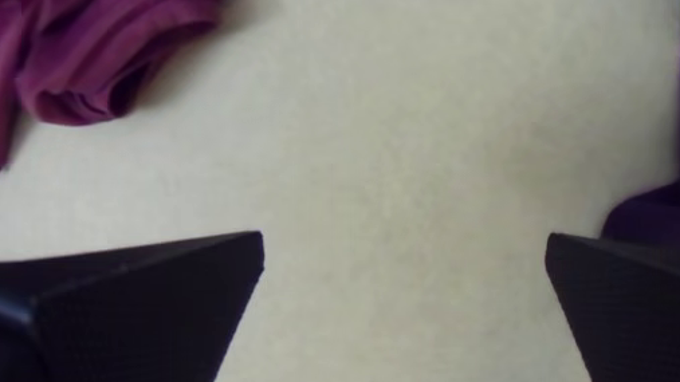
### Estimate depth: pixel column 200, row 229. I need it in cm. Number only.
20.1

### Estimate depth: pixel column 95, row 32. I need it in cm. Number only.
17.0

### Estimate depth: pixel column 313, row 256. I need it in cm. Number only.
19.3

